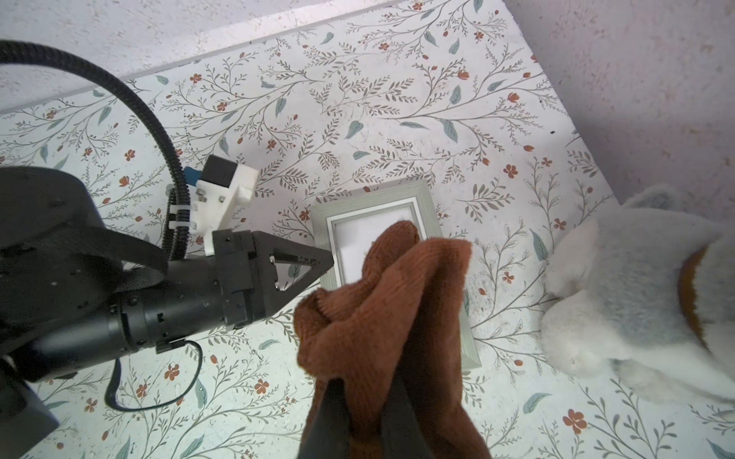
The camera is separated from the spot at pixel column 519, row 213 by 30.6 centimetres.
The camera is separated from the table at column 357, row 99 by 37.5 centimetres.
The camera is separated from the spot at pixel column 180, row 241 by 18.9 centimetres.
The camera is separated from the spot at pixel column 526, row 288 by 28.2 centimetres.
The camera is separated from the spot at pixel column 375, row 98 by 37.2 centimetres.
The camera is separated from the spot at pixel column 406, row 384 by 8.8 centimetres.
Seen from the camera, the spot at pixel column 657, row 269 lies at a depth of 18.0 centimetres.
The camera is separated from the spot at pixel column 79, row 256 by 13.8 centimetres.
